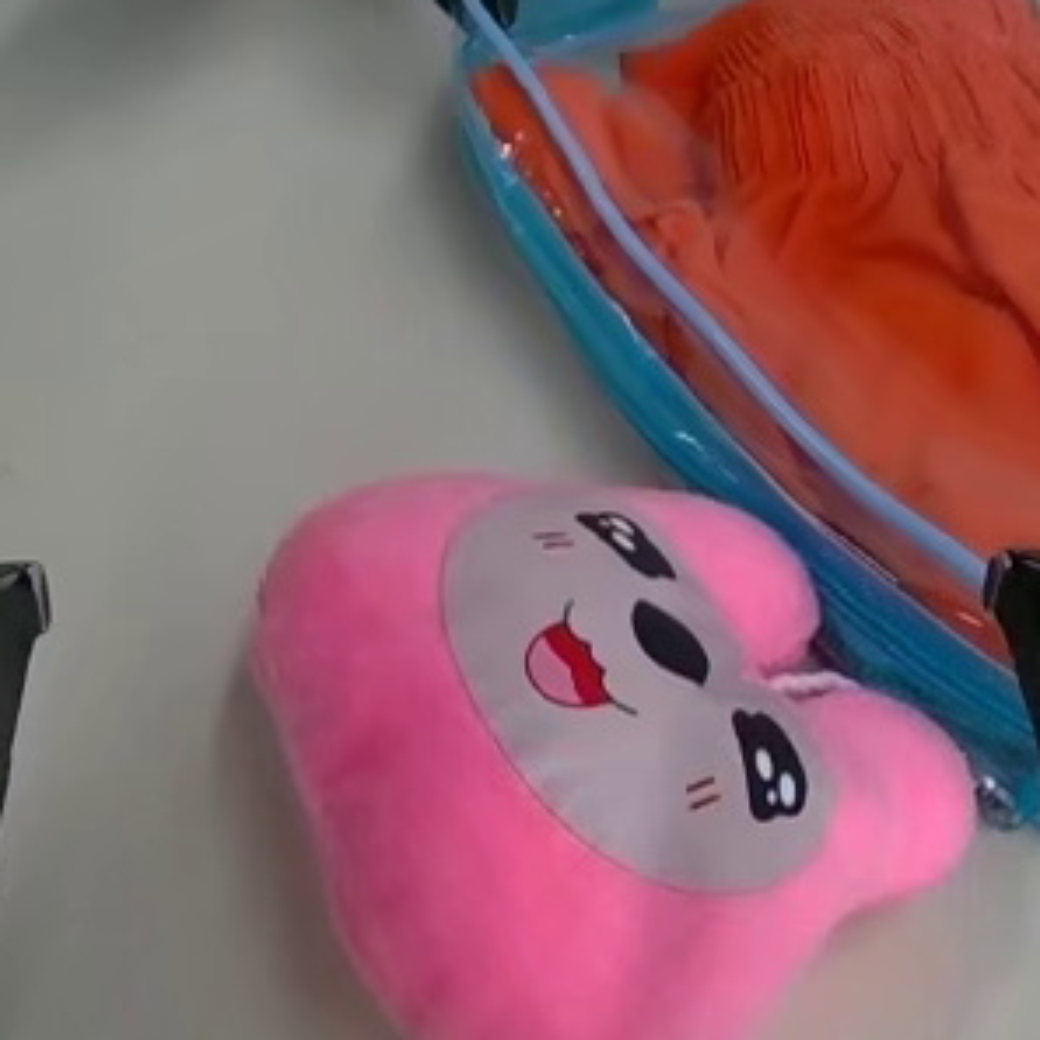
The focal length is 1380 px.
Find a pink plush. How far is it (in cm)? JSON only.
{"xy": [593, 828], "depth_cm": 15.9}
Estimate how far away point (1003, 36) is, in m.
0.302
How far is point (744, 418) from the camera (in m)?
0.241
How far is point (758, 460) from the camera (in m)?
0.236
